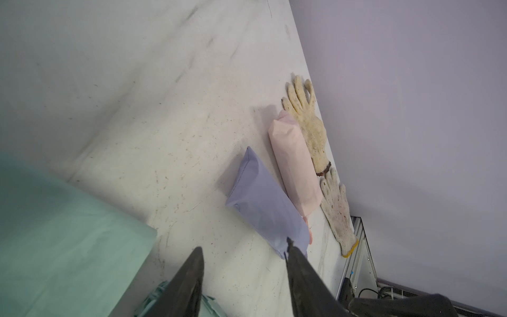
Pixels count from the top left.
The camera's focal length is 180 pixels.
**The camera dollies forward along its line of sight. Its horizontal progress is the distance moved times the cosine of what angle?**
44 deg.

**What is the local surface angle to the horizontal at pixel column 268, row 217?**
12 deg.

